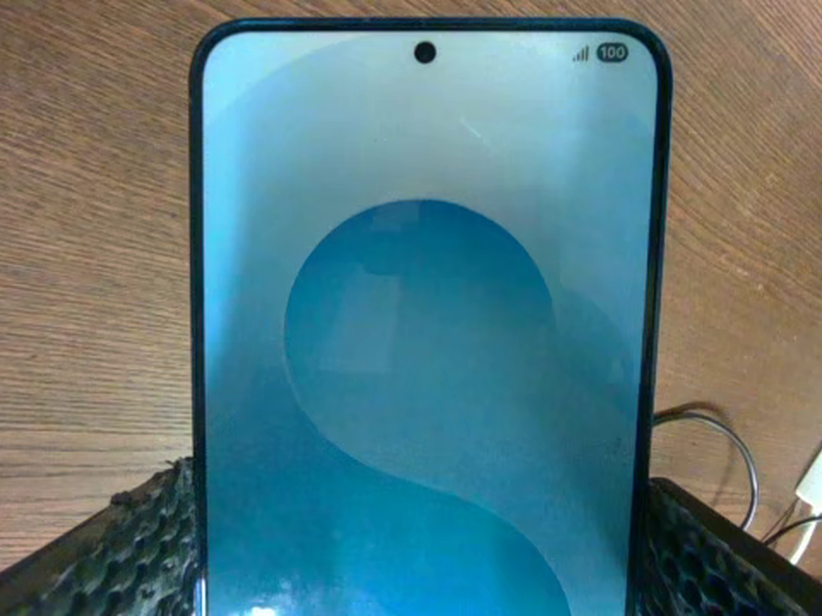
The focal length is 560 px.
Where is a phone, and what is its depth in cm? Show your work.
Position in the image: (430, 153)
Endpoints: (192, 317), (656, 317)
Span in pixels = 656 - 192 = 464 px
Real span ≈ 7.8 cm
Depth = focal length * real span / span in pixels = 560 * 7.8 / 464 = 9.4 cm
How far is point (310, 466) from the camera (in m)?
0.097
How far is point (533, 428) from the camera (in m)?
0.095
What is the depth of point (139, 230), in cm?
16.9
